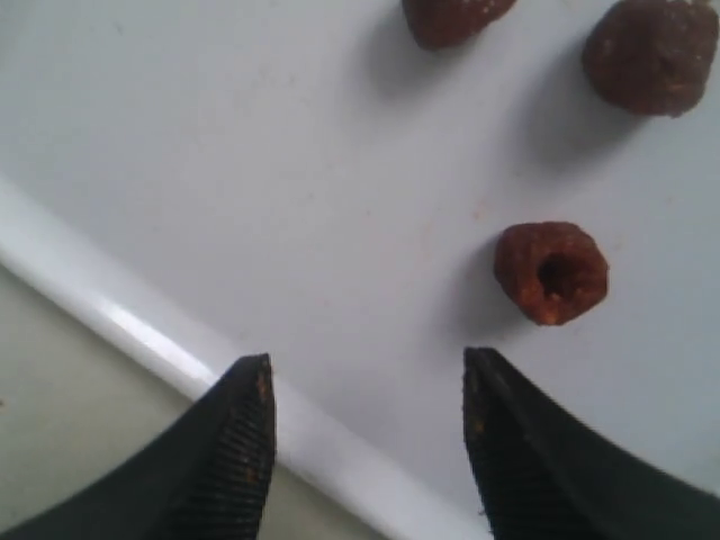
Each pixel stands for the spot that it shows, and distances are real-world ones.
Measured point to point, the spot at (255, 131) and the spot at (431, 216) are 0.05 m apart.
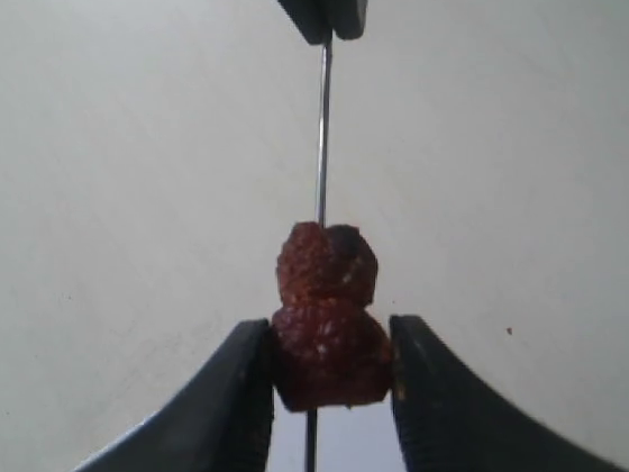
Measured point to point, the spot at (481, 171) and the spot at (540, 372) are 0.10 m apart.
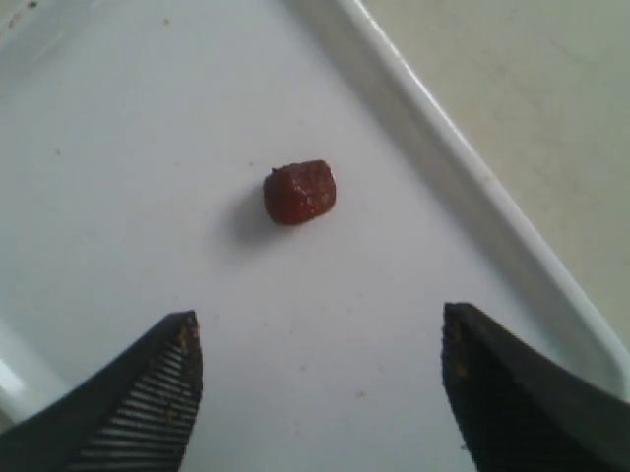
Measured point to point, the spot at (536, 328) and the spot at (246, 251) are 0.12 m apart.
